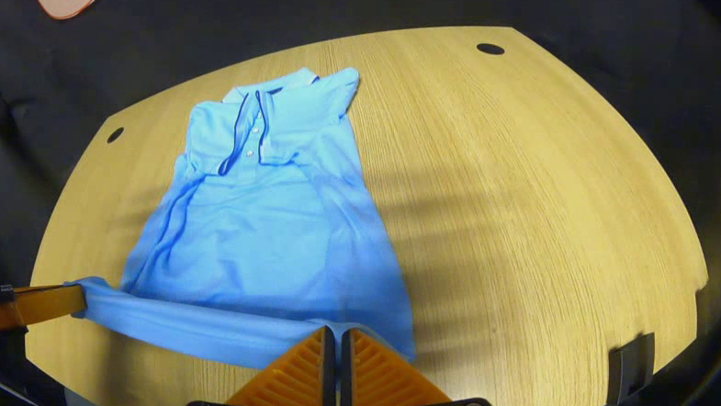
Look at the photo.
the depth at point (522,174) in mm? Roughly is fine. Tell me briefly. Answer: Somewhere near 271 mm.
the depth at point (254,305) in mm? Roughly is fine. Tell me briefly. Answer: Somewhere near 230 mm.
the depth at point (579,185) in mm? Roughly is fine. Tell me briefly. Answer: Somewhere near 250 mm.
